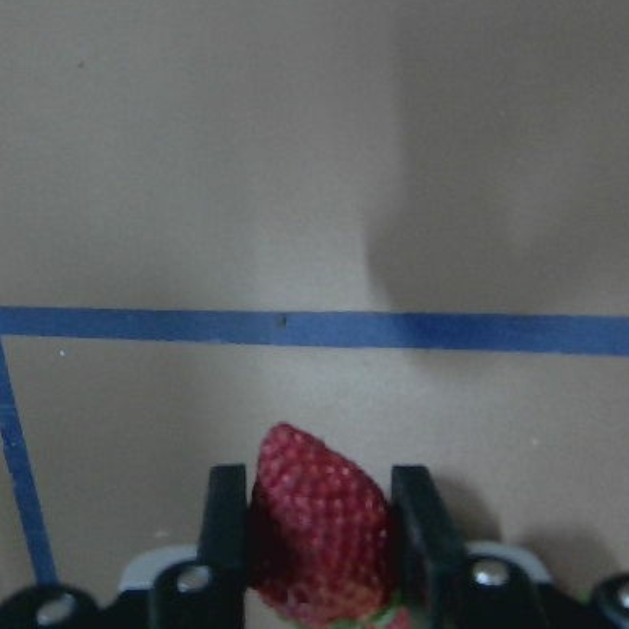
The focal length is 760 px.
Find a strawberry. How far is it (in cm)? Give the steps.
Pixel: (319, 514)
Edges: (249, 527), (390, 523)
Span in the image = sqrt((390 - 249)^2 + (527 - 523)^2) = 141 px
Physical span ≈ 2.6 cm
Distance = focal length * physical span / span in the image = 760 * 2.6 / 141 = 14.0 cm
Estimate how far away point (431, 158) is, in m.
0.176
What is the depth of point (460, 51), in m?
0.167
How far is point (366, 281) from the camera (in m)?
0.191
